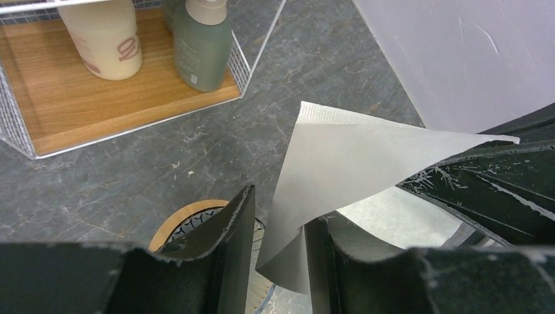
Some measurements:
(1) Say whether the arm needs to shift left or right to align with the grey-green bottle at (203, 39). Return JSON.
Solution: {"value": "left"}
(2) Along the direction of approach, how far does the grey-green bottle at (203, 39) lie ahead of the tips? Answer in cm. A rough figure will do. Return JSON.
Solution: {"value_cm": 25}
